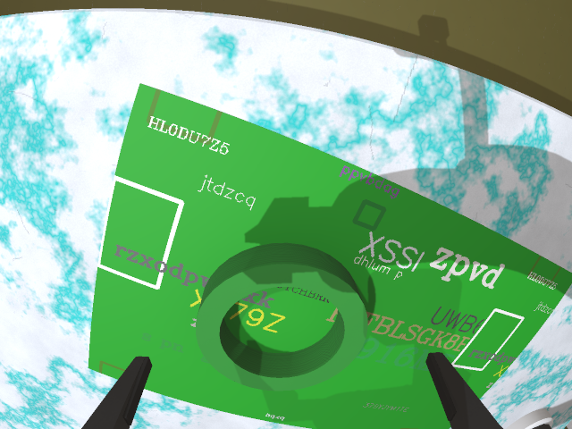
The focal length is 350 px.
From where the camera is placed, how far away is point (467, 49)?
77.6 cm

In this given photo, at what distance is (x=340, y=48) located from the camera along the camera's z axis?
0.538 ft

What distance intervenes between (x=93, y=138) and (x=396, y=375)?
0.279 m

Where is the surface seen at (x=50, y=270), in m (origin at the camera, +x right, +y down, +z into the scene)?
(-0.164, 0.039, 0.205)

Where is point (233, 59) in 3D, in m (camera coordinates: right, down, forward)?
(-0.026, -0.078, 0.163)

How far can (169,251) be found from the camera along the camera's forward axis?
203mm

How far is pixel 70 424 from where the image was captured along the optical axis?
27.9 centimetres

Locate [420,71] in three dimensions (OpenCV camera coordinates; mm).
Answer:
(73, -77, 170)

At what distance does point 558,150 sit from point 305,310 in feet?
0.688

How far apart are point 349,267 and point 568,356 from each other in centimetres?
31.8

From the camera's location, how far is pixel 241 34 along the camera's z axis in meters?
0.159

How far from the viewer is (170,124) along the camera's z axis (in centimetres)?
17.4

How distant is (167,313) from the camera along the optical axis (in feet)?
0.725

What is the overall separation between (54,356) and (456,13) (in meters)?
1.037

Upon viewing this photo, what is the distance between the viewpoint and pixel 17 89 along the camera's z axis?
0.157 meters

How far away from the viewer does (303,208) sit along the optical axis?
19.7 centimetres
